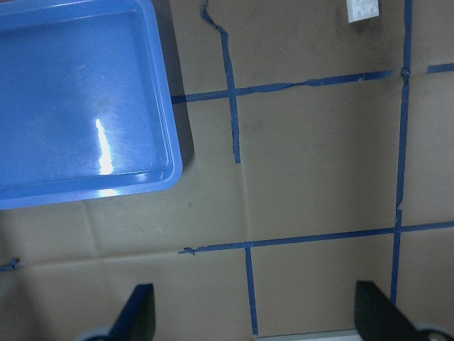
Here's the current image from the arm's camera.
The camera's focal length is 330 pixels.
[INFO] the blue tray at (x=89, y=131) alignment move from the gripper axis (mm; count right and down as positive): -214, -78
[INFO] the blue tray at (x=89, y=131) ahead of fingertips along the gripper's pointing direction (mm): 325
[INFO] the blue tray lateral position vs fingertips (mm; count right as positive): -214
